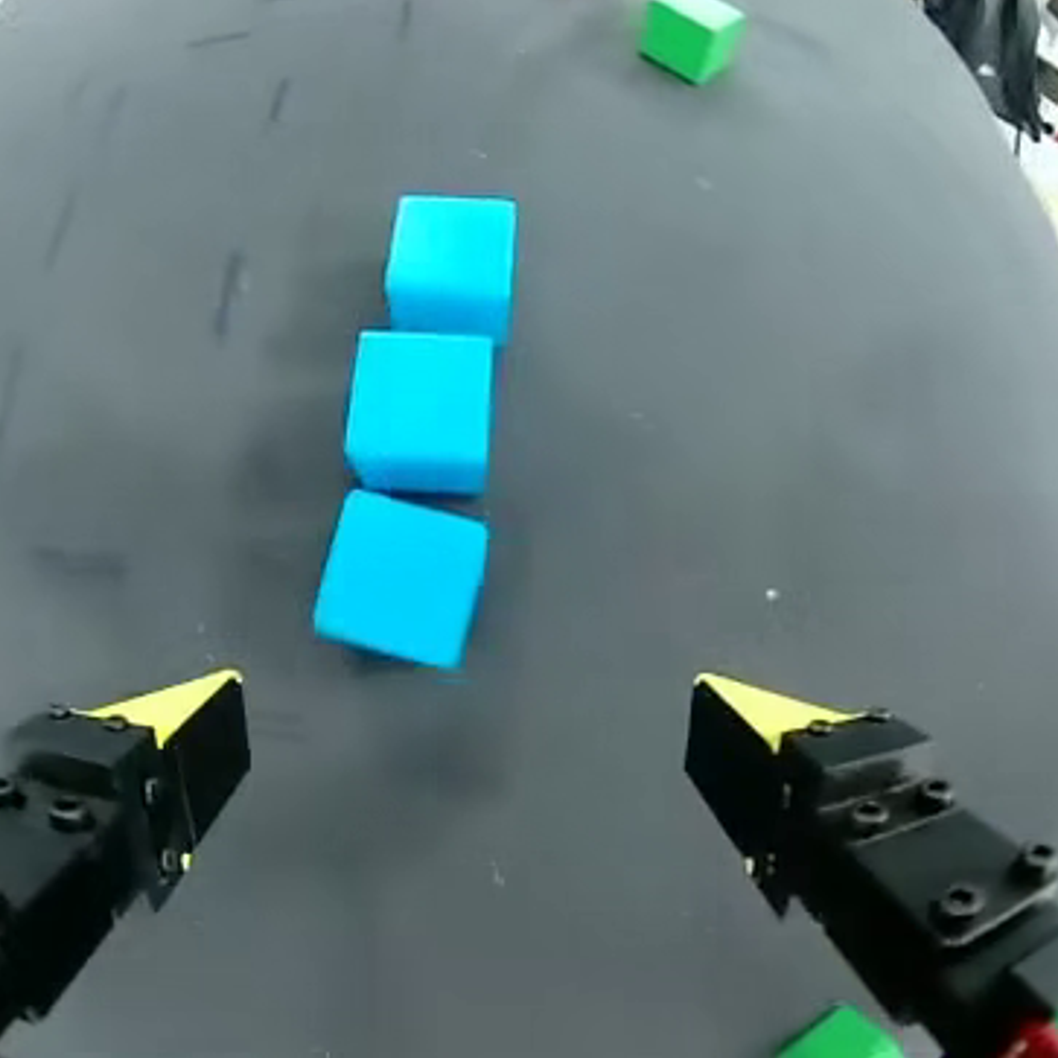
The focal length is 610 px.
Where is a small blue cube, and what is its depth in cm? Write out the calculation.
Position in the image: (421, 409)
Endpoints: (352, 410), (492, 416)
Size in pixels = sqrt((492 - 352)^2 + (416 - 410)^2) = 140 px
Real size ≈ 3.1 cm
Distance from the camera = focal length * real size / size in pixels = 610 * 3.1 / 140 = 13.5 cm
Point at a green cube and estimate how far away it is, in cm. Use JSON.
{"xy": [692, 30], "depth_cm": 18.2}
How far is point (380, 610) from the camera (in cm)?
12.1
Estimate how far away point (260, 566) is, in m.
0.152
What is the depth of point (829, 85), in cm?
21.1
